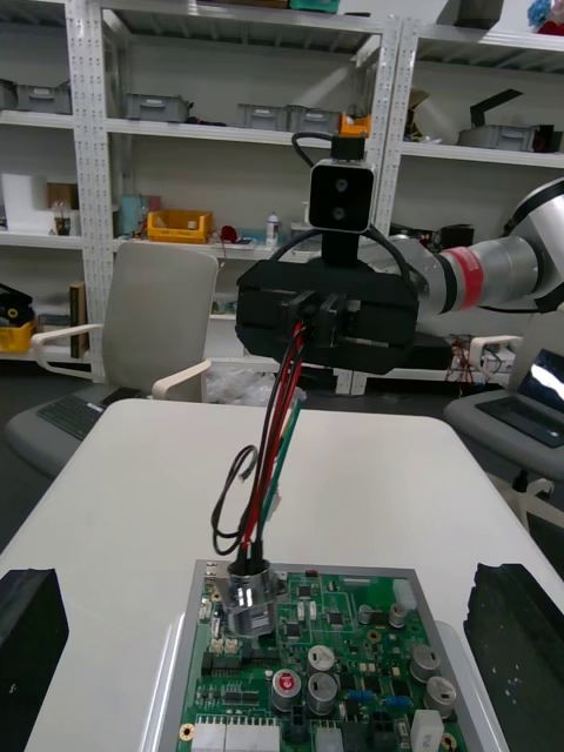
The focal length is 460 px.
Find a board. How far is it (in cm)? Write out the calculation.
Location: (376, 696)
Opposite edges: (190, 660), (409, 660)
Size in pixels = 409 - 190 = 219 px
Real size: about 15.6 cm
Depth = focal length * real size / size in pixels = 460 * 15.6 / 219 = 32.8 cm
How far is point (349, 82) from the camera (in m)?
2.613
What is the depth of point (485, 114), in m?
2.648
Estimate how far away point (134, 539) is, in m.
0.622
